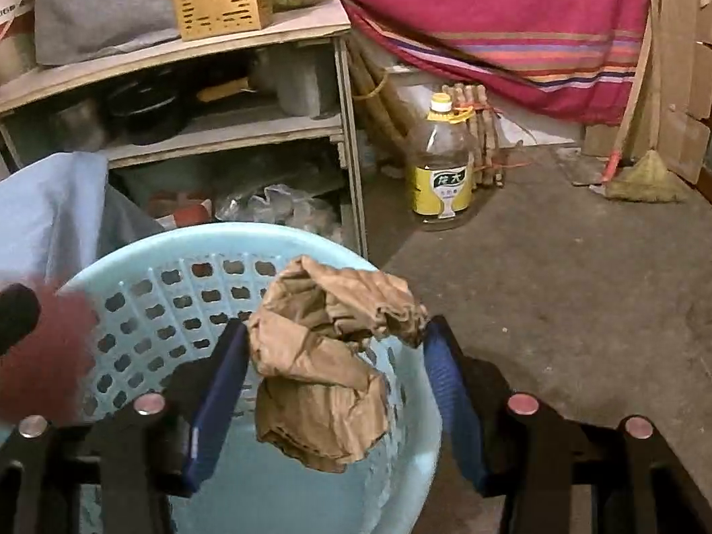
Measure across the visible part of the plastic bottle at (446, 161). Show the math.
True size ≈ 16.4 cm
Endpoints: (408, 160), (474, 162)
Size in pixels = √((474 - 408)² + (162 - 160)²) = 66 px
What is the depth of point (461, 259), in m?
0.945
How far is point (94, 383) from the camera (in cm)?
24.8
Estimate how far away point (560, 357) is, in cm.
69.8
